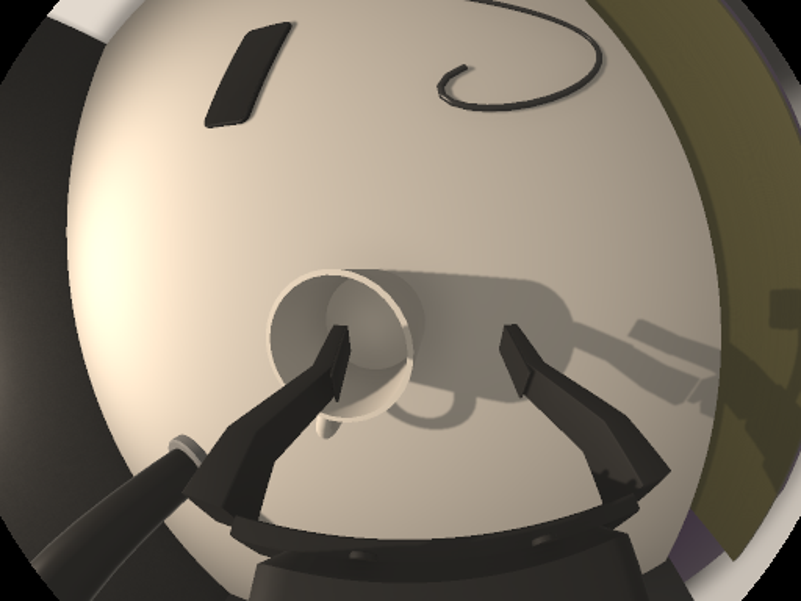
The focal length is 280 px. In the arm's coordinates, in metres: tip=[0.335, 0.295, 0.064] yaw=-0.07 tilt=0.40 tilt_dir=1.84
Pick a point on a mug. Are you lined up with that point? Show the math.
Mug: at (368, 335)
Spot straight below the gripper: (434, 308)
Error right in the image ≈ -0.051 m
Error up in the image ≈ -0.023 m
Image right, in the arm's axes = (cos(yaw), sin(yaw)) = (cos(-0.07), sin(-0.07)) = (0.998, -0.070)
Image up, in the arm's axes = (-sin(yaw), cos(yaw)) = (0.070, 0.998)
Move = error right * image right + error up * image up = -0.051 * (0.998, -0.070) + (-0.023) * (0.070, 0.998) = (-0.053, -0.019) m
Target = tip + move = (0.335, 0.295) + (-0.053, -0.019) = (0.282, 0.276) m
Length of the move = sqrt((-0.053)^2 + (-0.019)^2) = 0.056 m
Lined up (within 0.02 m)? 0.056 >= 0.02, so no
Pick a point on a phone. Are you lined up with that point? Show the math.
Phone: at (246, 75)
Spot straight below the gripper: (434, 308)
Error right in the image ≈ -0.196 m
Error up in the image ≈ 0.254 m
Image right, in the arm's axes = (cos(yaw), sin(yaw)) = (cos(-0.07), sin(-0.07)) = (0.998, -0.070)
Image up, in the arm's axes = (-sin(yaw), cos(yaw)) = (0.070, 0.998)
Move = error right * image right + error up * image up = -0.196 * (0.998, -0.070) + 0.254 * (0.070, 0.998) = (-0.178, 0.267) m
Target = tip + move = (0.335, 0.295) + (-0.178, 0.267) = (0.157, 0.562) m
Length of the move = sqrt((-0.178)^2 + 0.267^2) = 0.321 m
Lined up (within 0.02 m)? 0.321 >= 0.02, so no
